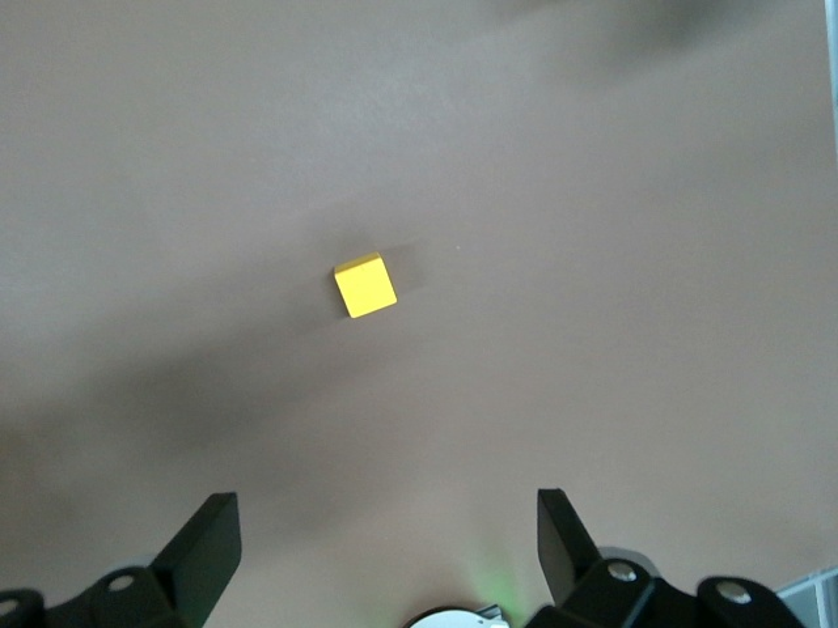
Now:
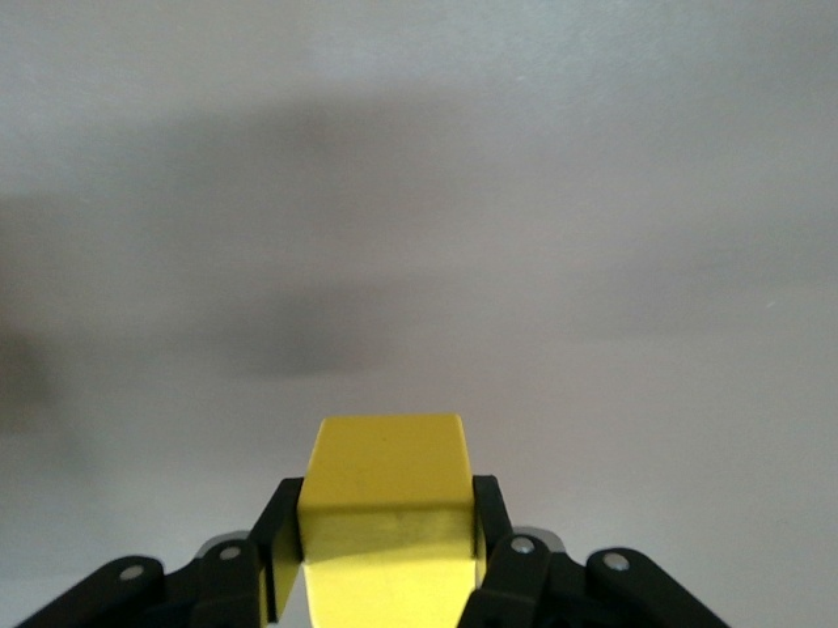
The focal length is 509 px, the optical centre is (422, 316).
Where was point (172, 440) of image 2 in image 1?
[105, 456]
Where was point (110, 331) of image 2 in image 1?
[43, 384]
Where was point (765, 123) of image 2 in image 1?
[399, 148]
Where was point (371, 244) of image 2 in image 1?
[200, 276]
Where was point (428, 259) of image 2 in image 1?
[239, 276]
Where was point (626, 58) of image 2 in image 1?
[307, 134]
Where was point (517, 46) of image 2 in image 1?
[245, 143]
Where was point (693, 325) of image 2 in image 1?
[418, 272]
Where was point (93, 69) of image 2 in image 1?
[0, 216]
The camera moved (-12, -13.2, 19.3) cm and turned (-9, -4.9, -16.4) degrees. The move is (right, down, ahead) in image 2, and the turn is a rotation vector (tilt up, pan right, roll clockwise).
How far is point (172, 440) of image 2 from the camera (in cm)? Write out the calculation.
In image 1: (105, 456)
Lens distortion: small
Corrected for the turn = (105, 456) rotated by (9, 4.9, 16.4) degrees = (153, 287)
Shift in y = 287 - 440 = -153 px
Pixels from centre = 287 - 316 = -29 px
Depth = (focal length * move down - pixels from centre * move ahead) / shift = (509 * (-13.2) - (-29) * 19.3) / (-153) = (-6718.8 - (-559.7)) / (-153) = -6159.1 / (-153) = 40.3 cm
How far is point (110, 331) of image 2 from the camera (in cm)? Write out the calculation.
In image 1: (43, 384)
Lens distortion: small
Corrected for the turn = (43, 384) rotated by (9, 4.9, 16.4) degrees = (111, 205)
Shift in y = 205 - 331 = -126 px
Pixels from centre = 205 - 316 = -111 px
Depth = (focal length * move down - pixels from centre * move ahead) / shift = (509 * (-13.2) - (-111) * 19.3) / (-126) = (-6718.8 - (-2142.3)) / (-126) = -4576.5 / (-126) = 36.3 cm
